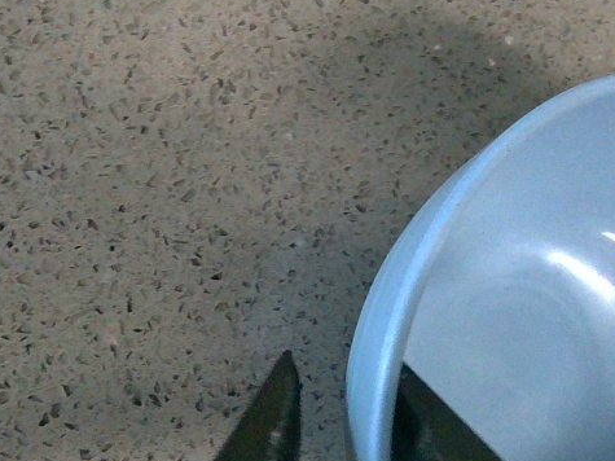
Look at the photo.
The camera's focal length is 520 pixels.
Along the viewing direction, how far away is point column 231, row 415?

Maybe 0.120 metres.

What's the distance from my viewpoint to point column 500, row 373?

Point column 500, row 373 sits about 0.137 metres away.

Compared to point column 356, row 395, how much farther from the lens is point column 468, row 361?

by 0.050 metres

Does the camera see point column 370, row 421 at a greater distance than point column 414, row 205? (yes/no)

no

